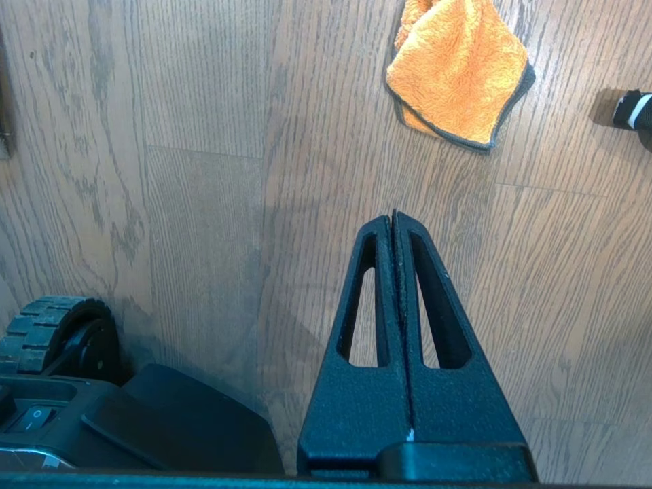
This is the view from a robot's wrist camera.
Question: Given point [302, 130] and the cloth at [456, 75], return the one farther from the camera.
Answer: point [302, 130]

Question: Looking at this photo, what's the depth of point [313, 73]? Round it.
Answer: 43cm

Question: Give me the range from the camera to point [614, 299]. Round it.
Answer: 49cm

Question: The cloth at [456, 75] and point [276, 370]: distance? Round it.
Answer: 40cm

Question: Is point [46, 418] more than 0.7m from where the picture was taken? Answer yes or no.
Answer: no

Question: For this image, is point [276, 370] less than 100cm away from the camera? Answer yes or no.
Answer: yes

